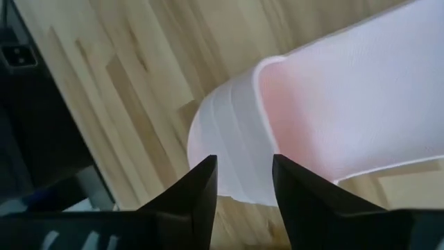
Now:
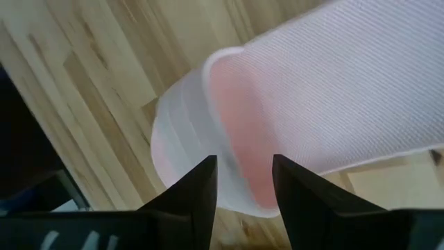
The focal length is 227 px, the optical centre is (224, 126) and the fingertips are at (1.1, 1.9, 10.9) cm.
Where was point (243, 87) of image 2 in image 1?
[283, 92]
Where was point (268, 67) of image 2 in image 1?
[308, 75]
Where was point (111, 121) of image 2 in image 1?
[145, 120]
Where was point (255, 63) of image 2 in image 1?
[297, 71]
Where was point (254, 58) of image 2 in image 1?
[296, 66]
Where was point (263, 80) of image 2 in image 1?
[303, 86]
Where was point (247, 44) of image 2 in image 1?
[291, 53]
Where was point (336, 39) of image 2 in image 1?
[382, 49]
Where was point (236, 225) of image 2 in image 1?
[261, 225]
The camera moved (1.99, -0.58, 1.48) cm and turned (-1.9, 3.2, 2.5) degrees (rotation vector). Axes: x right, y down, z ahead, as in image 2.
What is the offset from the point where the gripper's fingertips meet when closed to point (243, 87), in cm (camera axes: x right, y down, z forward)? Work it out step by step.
Match in image 1: (283, 92)
Lens distortion: small
Corrected for the turn = (283, 92) rotated by (1.9, -3.2, -2.5) degrees = (268, 82)
Parallax in x = 268 - 243 = 25 px
Pixels from centre = 268 - 224 = 44 px
Depth = (focal length * move right - pixels from centre * move ahead) / parallax = (227 * 1.99 - 44 * 1.48) / 25 = (451.73 - 65.12) / 25 = 386.61 / 25 = 15.5 cm
Right of the camera = (x - centre x) * depth / focal length = (243 - 224) * 15.5 / 227 = 1.3 cm
Down from the camera = (y - centre y) * depth / focal length = (87 - 126) * 15.5 / 227 = -2.7 cm
Offset = (right, down, depth) - fingertips = (1.3, -2.7, 15.5) - (1.1, 1.9, 10.9) = (0.2, -4.6, 4.6) cm
Between the fingers? no
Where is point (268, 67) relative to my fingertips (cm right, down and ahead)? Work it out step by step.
Match in image 1: (308, 75)
Lens distortion: small
Corrected for the turn = (308, 75) rotated by (1.9, -3.2, -2.5) degrees = (292, 65)
Parallax in x = 292 - 268 = 24 px
Pixels from centre = 292 - 224 = 68 px
Depth = (focal length * move right - pixels from centre * move ahead) / parallax = (227 * 1.99 - 68 * 1.48) / 24 = (451.73 - 100.64) / 24 = 351.09 / 24 = 14.6 cm
Right of the camera = (x - centre x) * depth / focal length = (268 - 224) * 14.6 / 227 = 2.8 cm
Down from the camera = (y - centre y) * depth / focal length = (67 - 126) * 14.6 / 227 = -3.8 cm
Offset = (right, down, depth) - fingertips = (2.8, -3.8, 14.6) - (1.1, 1.9, 10.9) = (1.7, -5.7, 3.7) cm
Between the fingers? no
